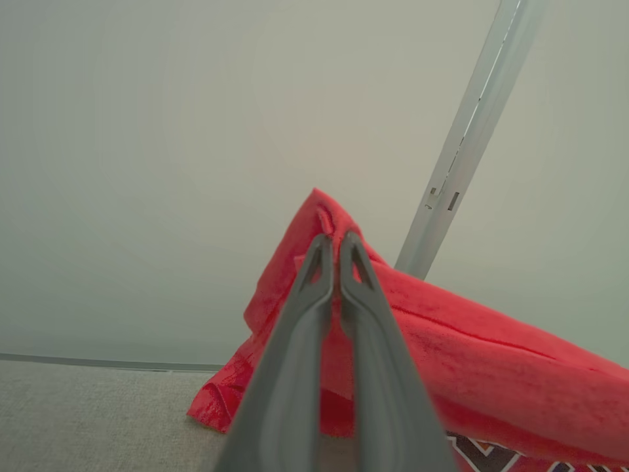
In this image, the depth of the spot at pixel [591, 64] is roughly 0.457 meters.
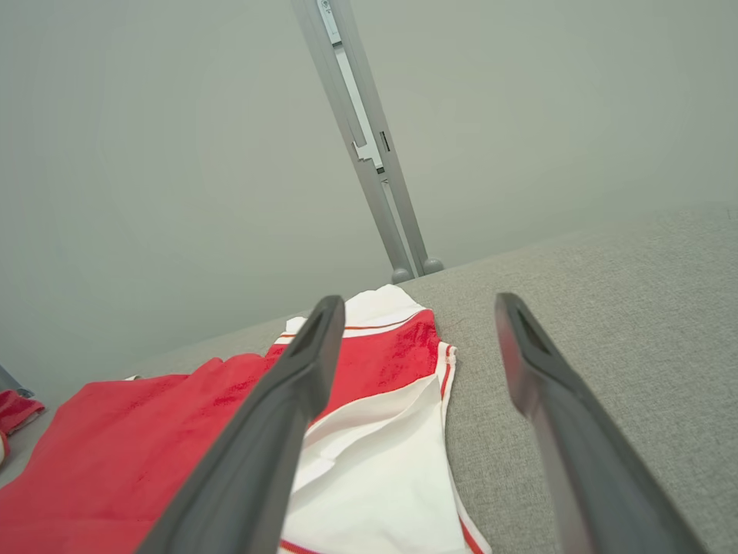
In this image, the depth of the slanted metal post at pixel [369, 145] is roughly 0.684 meters.
